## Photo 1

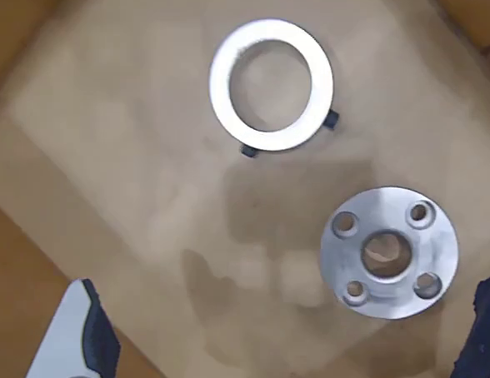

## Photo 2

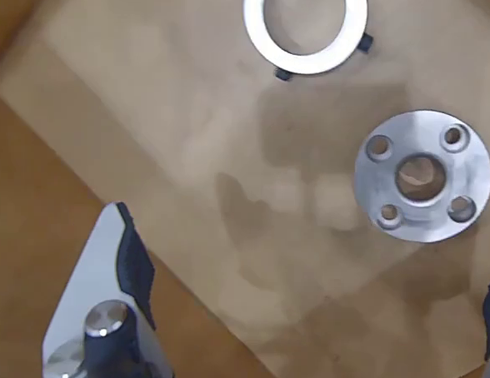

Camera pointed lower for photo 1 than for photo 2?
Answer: No.
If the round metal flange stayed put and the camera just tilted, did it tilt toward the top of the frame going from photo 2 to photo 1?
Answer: Yes.
